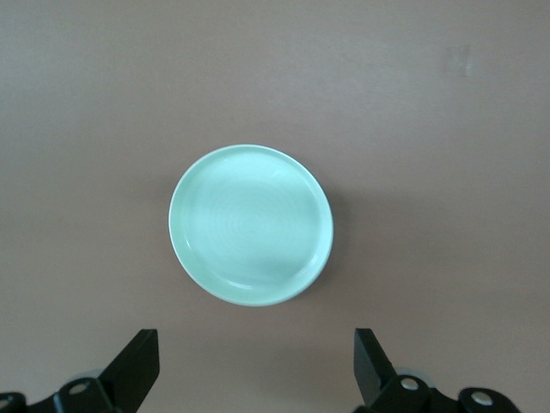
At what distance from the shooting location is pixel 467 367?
1.296ft

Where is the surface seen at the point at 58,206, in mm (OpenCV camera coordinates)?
(-272, -4, 408)

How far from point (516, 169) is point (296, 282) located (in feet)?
0.858

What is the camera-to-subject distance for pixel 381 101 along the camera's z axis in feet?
1.121

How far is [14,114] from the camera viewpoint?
15.29 inches

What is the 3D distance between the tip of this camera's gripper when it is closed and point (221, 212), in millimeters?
236

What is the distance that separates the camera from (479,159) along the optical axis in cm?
34.3

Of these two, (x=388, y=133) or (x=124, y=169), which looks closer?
(x=388, y=133)

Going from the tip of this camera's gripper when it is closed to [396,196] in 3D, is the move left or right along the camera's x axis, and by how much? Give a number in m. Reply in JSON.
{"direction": "right", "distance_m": 0.139}

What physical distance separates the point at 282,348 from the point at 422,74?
34.9 centimetres

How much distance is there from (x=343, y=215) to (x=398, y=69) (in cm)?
16.0

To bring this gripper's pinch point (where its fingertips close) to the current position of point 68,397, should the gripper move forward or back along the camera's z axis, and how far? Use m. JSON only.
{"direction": "back", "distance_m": 0.065}

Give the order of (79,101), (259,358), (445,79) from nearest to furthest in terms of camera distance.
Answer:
(445,79), (79,101), (259,358)

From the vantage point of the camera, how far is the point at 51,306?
442 mm

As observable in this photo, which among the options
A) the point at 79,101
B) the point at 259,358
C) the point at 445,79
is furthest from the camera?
the point at 259,358

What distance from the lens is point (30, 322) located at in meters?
0.451

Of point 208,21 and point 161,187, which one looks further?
point 161,187

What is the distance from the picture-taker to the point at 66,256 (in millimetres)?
423

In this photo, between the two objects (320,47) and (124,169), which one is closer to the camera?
(320,47)

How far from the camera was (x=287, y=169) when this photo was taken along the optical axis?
1.199 feet

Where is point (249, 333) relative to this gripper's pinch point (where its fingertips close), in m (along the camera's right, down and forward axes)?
(-0.025, 0.093, 0.254)

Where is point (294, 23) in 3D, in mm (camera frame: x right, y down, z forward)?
(17, -188, 334)

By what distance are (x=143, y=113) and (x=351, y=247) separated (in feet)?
0.914

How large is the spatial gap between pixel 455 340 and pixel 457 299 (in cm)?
5.2

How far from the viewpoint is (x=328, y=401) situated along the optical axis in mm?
426

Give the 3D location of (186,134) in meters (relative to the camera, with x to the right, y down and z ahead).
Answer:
(-0.102, -0.084, 0.372)

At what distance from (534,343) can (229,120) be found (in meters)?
0.429
